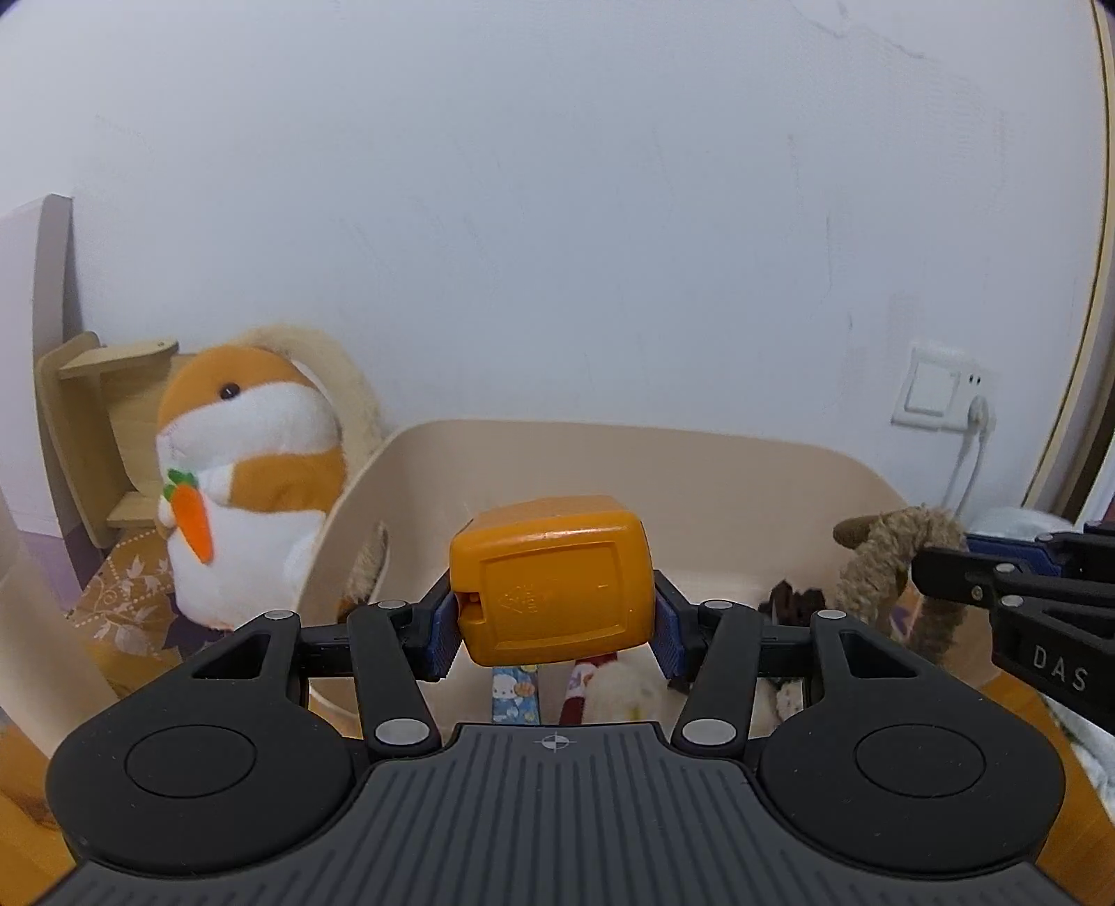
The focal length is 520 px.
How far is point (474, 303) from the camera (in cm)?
36.8
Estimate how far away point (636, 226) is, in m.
0.352
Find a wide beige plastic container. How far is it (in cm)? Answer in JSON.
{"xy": [732, 480], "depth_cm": 32.2}
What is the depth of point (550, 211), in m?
0.341
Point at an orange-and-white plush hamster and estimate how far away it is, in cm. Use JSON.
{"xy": [244, 480], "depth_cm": 22.4}
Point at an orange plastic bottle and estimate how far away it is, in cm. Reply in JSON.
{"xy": [550, 578], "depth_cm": 12.1}
